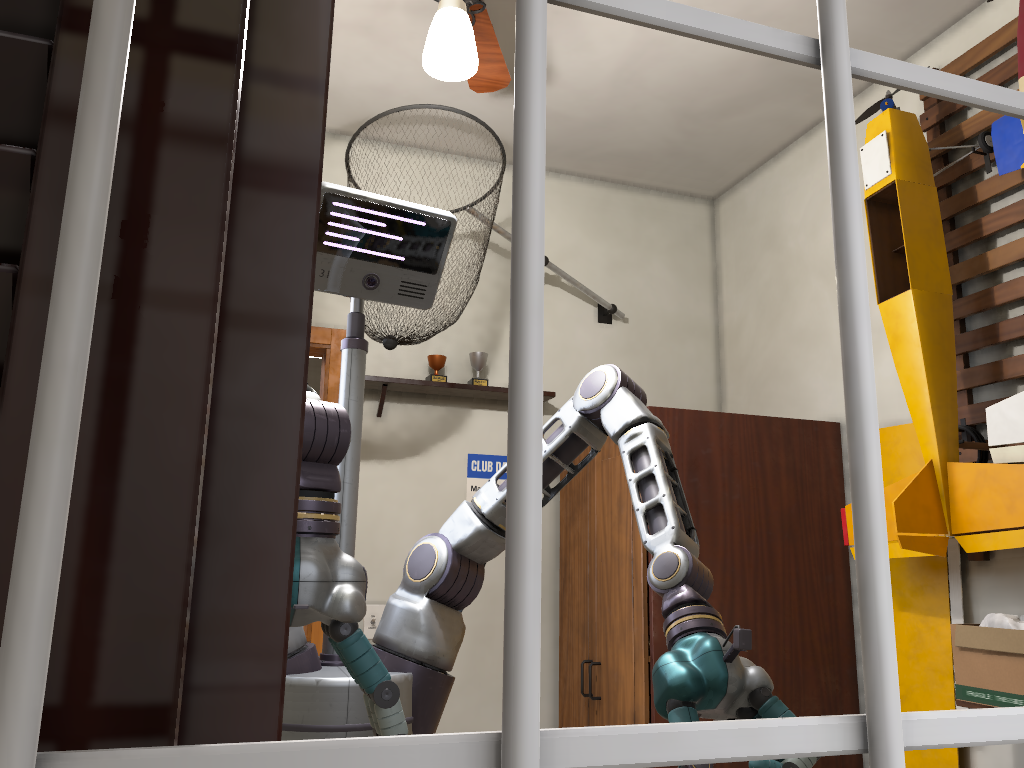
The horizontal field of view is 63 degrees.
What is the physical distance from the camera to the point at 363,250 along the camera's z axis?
1671 mm

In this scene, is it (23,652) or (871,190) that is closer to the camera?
(23,652)

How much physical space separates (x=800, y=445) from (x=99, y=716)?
256.7cm

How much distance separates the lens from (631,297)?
3.264 m

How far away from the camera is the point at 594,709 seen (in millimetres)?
2546

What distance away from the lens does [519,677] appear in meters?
0.195

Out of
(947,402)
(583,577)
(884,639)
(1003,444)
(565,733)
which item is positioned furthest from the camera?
(583,577)

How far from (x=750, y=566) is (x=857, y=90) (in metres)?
1.554

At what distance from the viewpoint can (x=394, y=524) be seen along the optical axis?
278.9 centimetres

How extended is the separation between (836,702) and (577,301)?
1617 mm

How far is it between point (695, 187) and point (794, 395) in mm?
1001

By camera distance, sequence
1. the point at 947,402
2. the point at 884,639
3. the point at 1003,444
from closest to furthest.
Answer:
the point at 884,639
the point at 1003,444
the point at 947,402

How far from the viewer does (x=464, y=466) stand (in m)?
2.908

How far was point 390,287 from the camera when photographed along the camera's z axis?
1731mm

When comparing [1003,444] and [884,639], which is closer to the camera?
[884,639]

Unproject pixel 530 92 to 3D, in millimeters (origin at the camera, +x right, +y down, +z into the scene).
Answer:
(5, -80, 228)

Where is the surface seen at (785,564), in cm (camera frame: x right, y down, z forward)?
(81.3, 53.6, 246.7)

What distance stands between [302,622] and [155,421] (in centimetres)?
72.2

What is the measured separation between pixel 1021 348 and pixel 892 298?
1.108 ft

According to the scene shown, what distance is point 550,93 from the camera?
2720mm

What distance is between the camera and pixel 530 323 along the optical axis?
0.214m

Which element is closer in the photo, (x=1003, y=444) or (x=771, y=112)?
(x=1003, y=444)

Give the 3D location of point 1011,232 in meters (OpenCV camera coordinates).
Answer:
(1.268, -0.384, 2.107)
